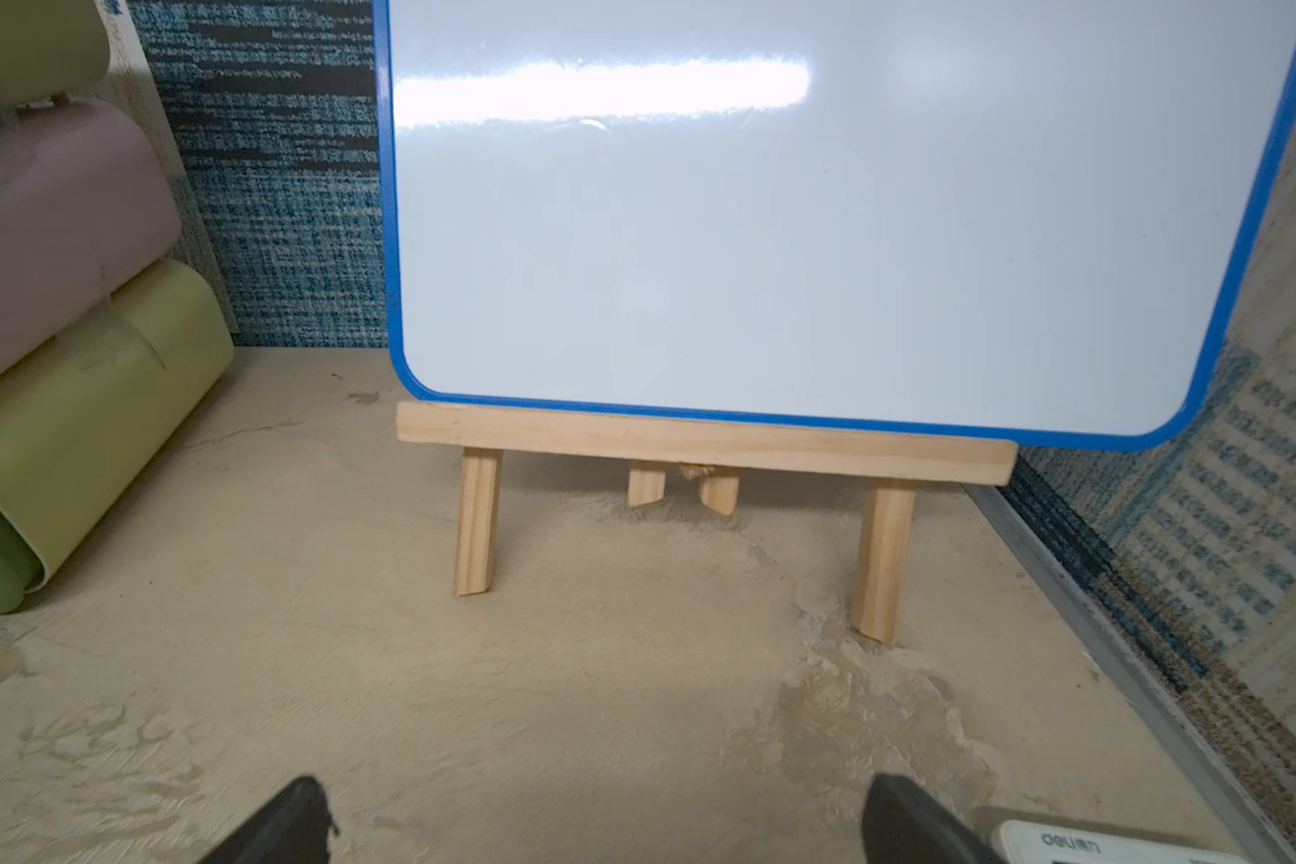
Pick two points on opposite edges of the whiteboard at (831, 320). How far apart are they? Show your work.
Actual span ≈ 30.2 cm
Opposite edges: (390, 320), (1228, 320)
Span in pixels = 1228 - 390 = 838 px
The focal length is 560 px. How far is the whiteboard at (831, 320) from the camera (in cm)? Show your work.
Depth = focal length * actual span / span in pixels = 560 * 30.2 / 838 = 20.2 cm
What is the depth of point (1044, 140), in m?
0.185
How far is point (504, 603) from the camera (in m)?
0.258
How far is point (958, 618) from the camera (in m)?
0.260
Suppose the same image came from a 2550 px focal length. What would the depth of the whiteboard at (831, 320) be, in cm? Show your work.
Depth = focal length * actual span / span in pixels = 2550 * 30.2 / 838 = 91.9 cm
